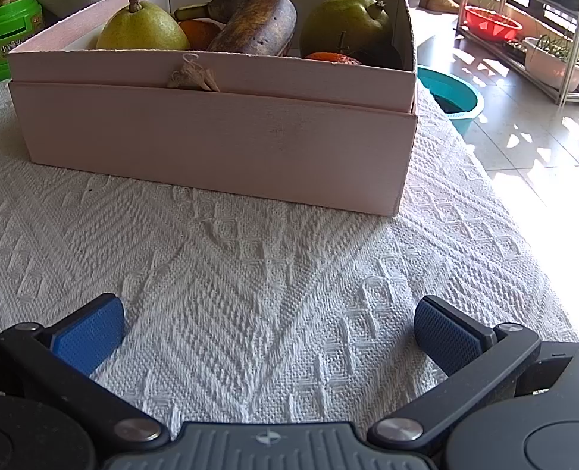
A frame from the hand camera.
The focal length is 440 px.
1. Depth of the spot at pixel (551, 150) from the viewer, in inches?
Looks like 50.8 inches.
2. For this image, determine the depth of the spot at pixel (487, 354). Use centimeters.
8.0 centimeters.
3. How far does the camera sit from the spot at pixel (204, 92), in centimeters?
I'd estimate 16.8 centimeters.
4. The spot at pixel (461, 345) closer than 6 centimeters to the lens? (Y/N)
N
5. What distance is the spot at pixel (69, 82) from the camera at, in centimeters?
About 17.7 centimeters.
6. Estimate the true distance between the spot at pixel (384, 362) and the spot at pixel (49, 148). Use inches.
7.5 inches or so.
